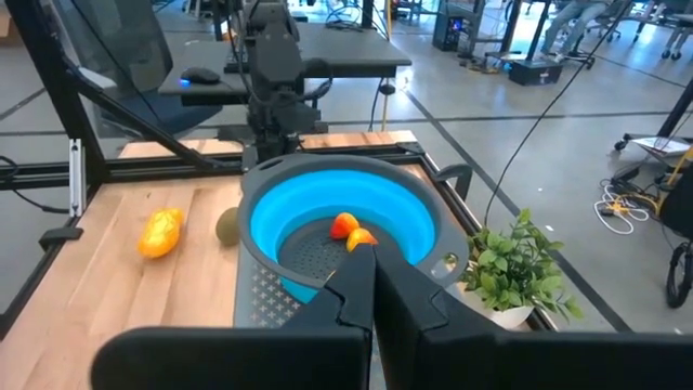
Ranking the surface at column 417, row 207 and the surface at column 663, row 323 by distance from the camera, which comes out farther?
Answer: surface at column 663, row 323
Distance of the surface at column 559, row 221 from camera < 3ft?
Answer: no
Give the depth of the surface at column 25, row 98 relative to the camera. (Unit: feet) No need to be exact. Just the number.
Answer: 10
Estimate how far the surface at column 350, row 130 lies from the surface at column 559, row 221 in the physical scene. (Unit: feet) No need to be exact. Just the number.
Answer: 5
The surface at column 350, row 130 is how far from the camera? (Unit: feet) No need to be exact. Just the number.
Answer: 10
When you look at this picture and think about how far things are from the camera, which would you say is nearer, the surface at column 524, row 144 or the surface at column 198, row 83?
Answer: surface at column 198, row 83
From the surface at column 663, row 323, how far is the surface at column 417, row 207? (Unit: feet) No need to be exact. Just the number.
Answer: 6
